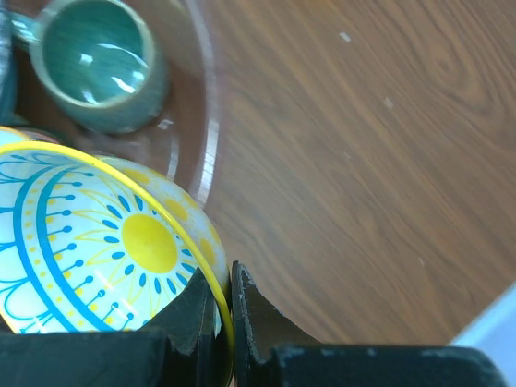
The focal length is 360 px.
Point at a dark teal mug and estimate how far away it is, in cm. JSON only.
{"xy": [98, 60], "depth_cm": 35.7}
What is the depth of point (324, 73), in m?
0.391
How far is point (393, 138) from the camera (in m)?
0.402
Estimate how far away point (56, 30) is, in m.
0.297
